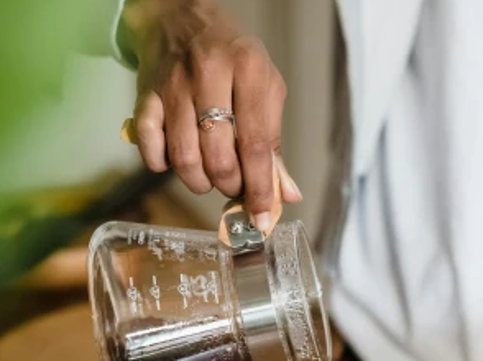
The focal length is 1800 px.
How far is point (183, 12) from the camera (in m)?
1.063
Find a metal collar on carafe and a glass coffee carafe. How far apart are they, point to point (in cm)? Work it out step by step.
Metal collar on carafe: at (273, 296), depth ≈ 93.7 cm
Glass coffee carafe: at (202, 319), depth ≈ 92.6 cm
Offset across the image ≈ 3.7 cm
Depth offset = 93.7 - 92.6 = 1.1 cm
Total distance = sqrt(offset across the image^2 + depth offset^2) = sqrt(3.7^2 + 1.1^2) = 3.9 cm
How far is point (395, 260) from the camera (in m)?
1.332
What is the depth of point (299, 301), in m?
0.936
